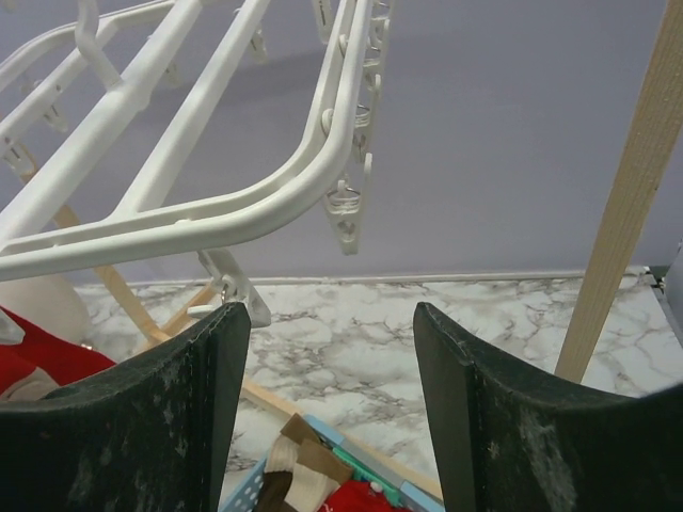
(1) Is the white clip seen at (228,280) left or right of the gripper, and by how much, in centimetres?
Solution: left: 4.7cm
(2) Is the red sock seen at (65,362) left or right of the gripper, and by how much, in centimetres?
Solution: left: 26.7cm
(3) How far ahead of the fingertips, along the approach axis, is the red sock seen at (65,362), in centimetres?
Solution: about 10.4cm
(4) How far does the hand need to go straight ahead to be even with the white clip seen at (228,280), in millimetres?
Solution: about 35mm
